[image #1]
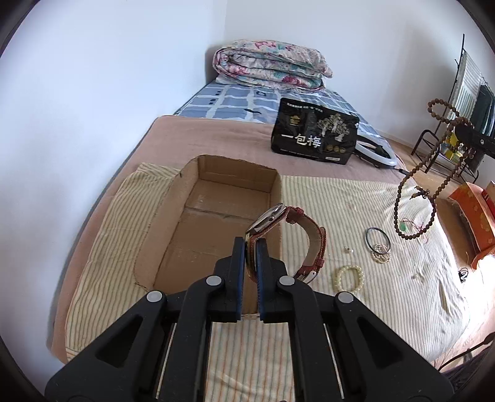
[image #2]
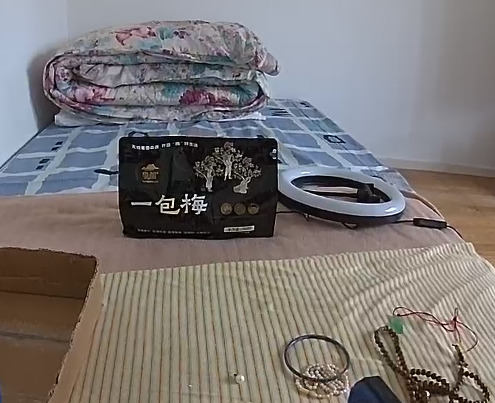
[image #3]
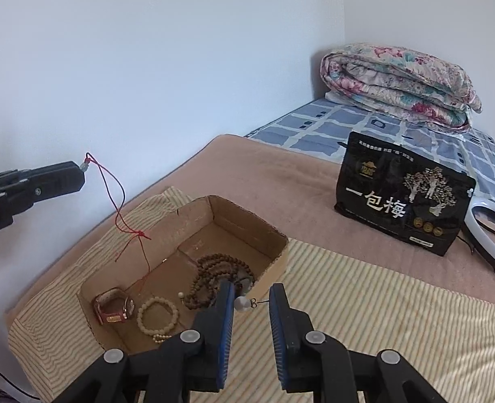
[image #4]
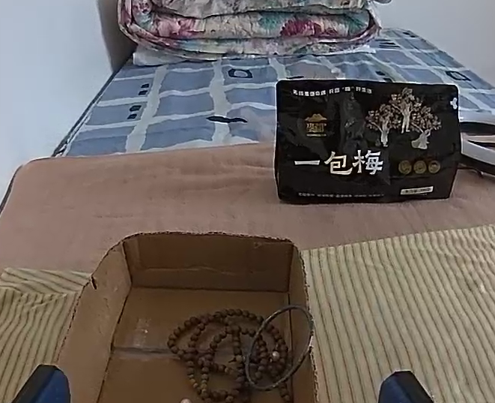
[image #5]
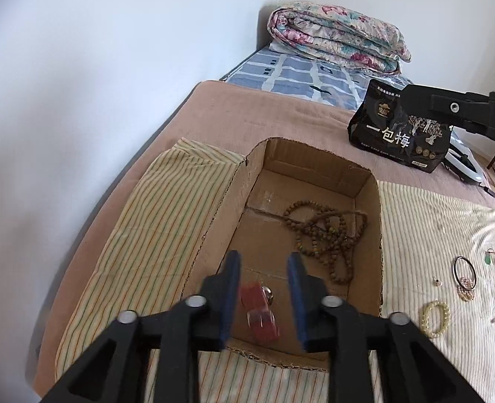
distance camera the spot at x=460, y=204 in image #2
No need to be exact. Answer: 1753 mm
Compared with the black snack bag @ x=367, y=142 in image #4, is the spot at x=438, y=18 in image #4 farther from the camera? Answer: Yes
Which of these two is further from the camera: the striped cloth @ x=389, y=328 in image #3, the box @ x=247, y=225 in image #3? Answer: The box
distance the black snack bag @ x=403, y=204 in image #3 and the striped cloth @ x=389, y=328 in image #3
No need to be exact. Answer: 204 mm
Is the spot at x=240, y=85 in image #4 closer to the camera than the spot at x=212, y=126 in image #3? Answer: No
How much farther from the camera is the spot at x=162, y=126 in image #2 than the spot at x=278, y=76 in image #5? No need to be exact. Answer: 597 mm
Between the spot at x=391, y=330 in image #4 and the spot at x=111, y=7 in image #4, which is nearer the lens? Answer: The spot at x=391, y=330 in image #4
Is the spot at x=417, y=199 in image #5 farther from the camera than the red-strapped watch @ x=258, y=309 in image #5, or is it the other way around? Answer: The spot at x=417, y=199 in image #5
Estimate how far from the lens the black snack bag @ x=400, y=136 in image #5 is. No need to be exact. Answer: 389 mm
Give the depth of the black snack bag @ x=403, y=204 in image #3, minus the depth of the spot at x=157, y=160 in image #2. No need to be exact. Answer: -253 mm
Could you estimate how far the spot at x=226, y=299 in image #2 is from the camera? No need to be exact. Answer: 507 mm
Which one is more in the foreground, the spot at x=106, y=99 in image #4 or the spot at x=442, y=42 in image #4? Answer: The spot at x=106, y=99 in image #4
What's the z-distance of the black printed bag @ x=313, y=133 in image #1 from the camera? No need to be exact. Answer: 473 mm
